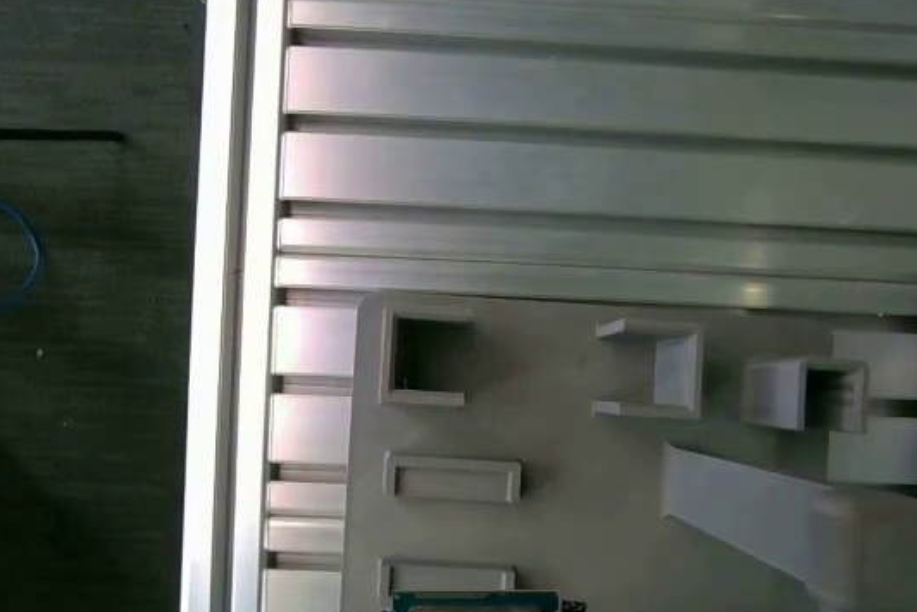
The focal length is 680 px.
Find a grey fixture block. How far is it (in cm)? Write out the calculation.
Position in the image: (805, 392)
Edges: (803, 428), (805, 358)
Size in pixels = sqrt((805 - 803)^2 + (428 - 358)^2) = 70 px
Actual size: about 2.8 cm
Distance = focal length * actual size / size in pixels = 680 * 2.8 / 70 = 27.2 cm
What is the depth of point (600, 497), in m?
0.31
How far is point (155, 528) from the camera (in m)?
1.14
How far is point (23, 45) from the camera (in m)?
1.16
